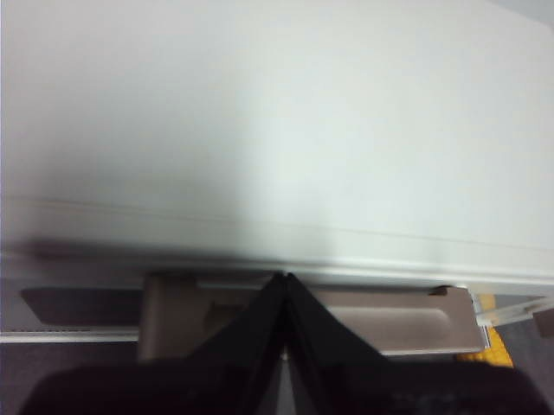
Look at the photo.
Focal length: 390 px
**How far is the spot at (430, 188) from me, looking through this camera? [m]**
~0.17 meters

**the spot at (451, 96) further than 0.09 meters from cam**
Yes

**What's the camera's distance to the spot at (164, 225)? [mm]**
~122 millimeters

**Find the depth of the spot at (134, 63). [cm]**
~14 centimeters

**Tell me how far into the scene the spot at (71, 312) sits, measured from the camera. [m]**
~0.16 meters

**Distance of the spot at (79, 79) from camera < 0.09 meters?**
No

